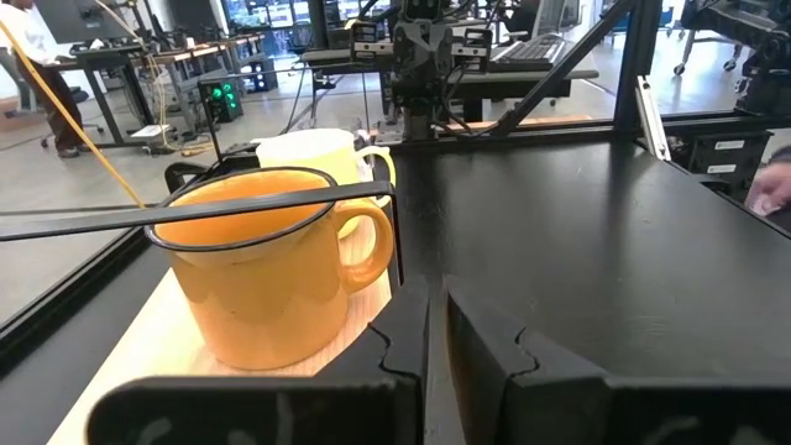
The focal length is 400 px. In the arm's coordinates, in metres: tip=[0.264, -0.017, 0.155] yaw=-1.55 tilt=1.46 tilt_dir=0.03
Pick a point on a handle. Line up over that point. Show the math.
Handle: at (361, 273)
Where the gripper would land: below the image
Gap right in the image ≈ -0.045 m
Gap up in the image ≈ 0.152 m
Image right, in the arm's axes = (cos(yaw), sin(yaw)) = (cos(-1.55), sin(-1.55)) = (0.021, -1.000)
Image up, in the arm's axes = (-sin(yaw), cos(yaw)) = (1.000, 0.021)
Move = gap right · image right + gap up · image up = -0.045 · (0.021, -1.000) + 0.152 · (1.000, 0.021) = (0.151, 0.048) m
New position = tip + move = (0.264, -0.017) + (0.151, 0.048) = (0.415, 0.031) m
Length of the move = √(0.151² + 0.048²) = 0.158 m
Lined up already (within 0.02 m)? 0.158 ≥ 0.02, so no
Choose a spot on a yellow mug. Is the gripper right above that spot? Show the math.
Yellow mug: at (267, 283)
Where the gripper would land: below the image
Gap right in the image ≈ -0.087 m
Gap up in the image ≈ 0.093 m
Image right, in the arm's axes = (cos(yaw), sin(yaw)) = (cos(-1.55), sin(-1.55)) = (0.021, -1.000)
Image up, in the arm's axes = (-sin(yaw), cos(yaw)) = (1.000, 0.021)
Move = gap right · image right + gap up · image up = -0.087 · (0.021, -1.000) + 0.093 · (1.000, 0.021) = (0.091, 0.089) m
New position = tip + move = (0.264, -0.017) + (0.091, 0.089) = (0.355, 0.072) m
Length of the move = √(0.091² + 0.089²) = 0.127 m
Lined up (within 0.02 m)? 0.127 ≥ 0.02, so no
